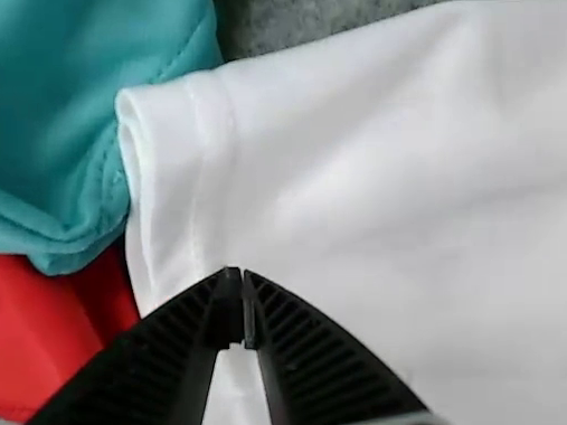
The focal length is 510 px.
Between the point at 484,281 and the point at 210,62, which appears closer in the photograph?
the point at 210,62

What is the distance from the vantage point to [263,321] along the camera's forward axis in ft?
0.35

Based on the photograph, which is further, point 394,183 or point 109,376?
point 394,183

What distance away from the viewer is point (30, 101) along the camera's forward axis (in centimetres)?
9.5

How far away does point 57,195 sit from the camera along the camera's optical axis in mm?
102

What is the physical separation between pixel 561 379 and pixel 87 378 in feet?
0.42

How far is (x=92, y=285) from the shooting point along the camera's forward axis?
0.13 meters

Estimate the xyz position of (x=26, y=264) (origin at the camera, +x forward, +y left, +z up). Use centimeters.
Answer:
(11.9, 6.1, -1.2)

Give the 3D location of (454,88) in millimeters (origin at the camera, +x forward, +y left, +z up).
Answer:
(133, -44, 32)

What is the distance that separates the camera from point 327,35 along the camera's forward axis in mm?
135

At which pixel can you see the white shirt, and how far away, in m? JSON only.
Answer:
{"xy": [419, 182], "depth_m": 0.136}

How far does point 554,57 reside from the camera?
136 millimetres

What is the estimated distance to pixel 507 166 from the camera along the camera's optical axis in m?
0.14

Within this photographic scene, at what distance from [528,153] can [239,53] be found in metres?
0.08

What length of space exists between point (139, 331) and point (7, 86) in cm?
5.3

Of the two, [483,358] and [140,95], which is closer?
[140,95]

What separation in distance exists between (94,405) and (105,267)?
5.3 centimetres

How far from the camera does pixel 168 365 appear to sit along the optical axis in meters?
0.09
